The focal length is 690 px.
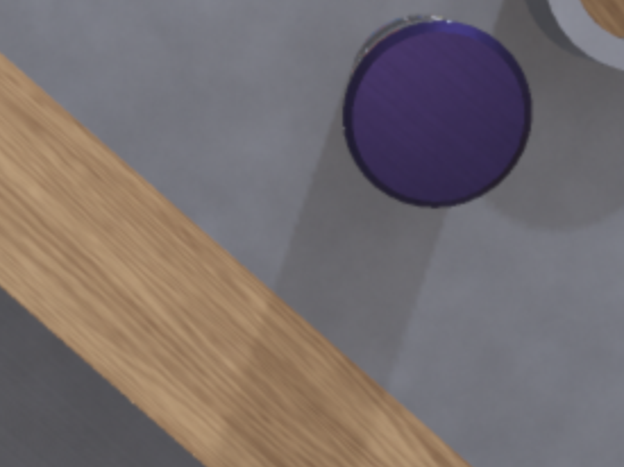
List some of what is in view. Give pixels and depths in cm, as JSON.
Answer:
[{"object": "can", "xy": [436, 112], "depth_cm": 26.0}]

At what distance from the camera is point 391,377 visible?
42.4cm

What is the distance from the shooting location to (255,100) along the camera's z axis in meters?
0.375

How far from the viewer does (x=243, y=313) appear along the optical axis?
16.47 inches

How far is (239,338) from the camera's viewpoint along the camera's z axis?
42.4 centimetres

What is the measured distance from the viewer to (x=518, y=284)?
1.304ft

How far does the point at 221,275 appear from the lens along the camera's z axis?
0.411 metres
